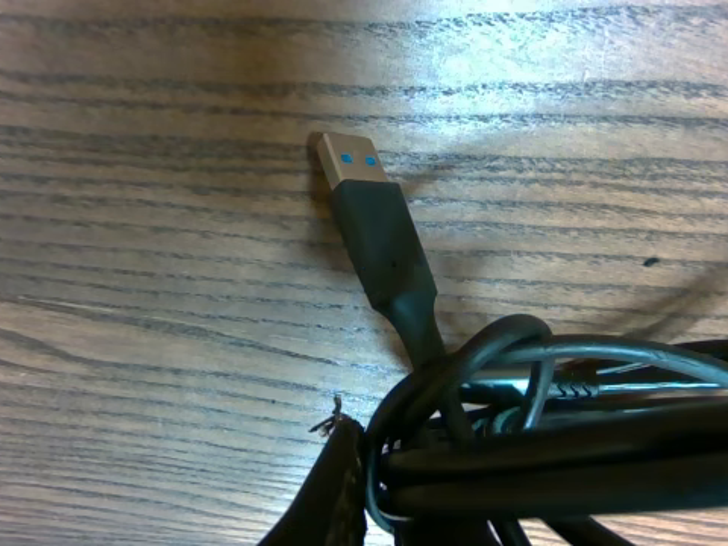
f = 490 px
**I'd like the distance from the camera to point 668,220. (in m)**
0.118 m

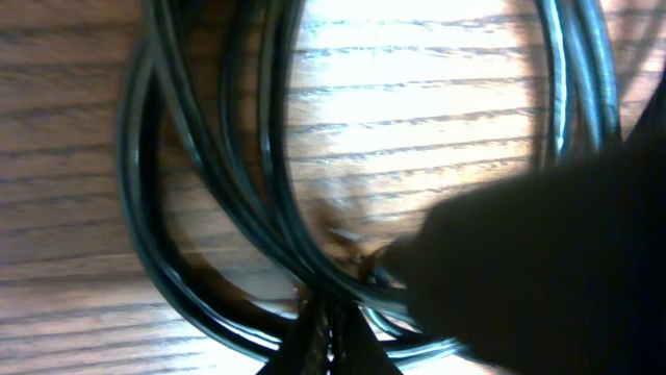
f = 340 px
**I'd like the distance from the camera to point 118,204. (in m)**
0.069 m

